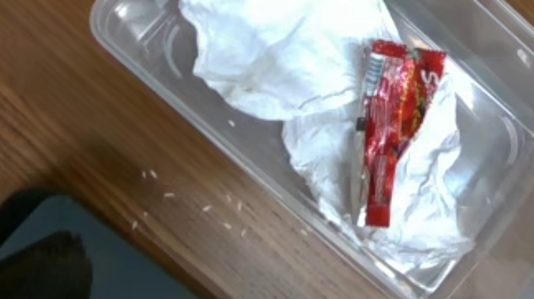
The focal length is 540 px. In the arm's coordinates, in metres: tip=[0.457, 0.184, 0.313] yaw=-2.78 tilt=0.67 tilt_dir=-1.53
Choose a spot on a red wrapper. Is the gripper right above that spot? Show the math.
Red wrapper: at (404, 70)
Spot straight below the gripper: (241, 185)
Offset right in the picture ≈ 0.113 m
Offset up in the picture ≈ 0.087 m
Picture right, in the arm's axes = (cos(yaw), sin(yaw)) = (cos(-2.78), sin(-2.78)) = (-0.935, -0.354)
Picture up, in the arm's axes = (-sin(yaw), cos(yaw)) = (0.354, -0.935)
Move = offset right * picture right + offset up * picture up = 0.113 * (-0.935, -0.354) + 0.087 * (0.354, -0.935) = (-0.075, -0.121) m
Target = tip + move = (0.457, 0.184) + (-0.075, -0.121) = (0.382, 0.063) m
Distance to move = sqrt((-0.075)^2 + (-0.121)^2) = 0.142 m
Lined up (within 0.02 m)? 0.142 >= 0.02, so no
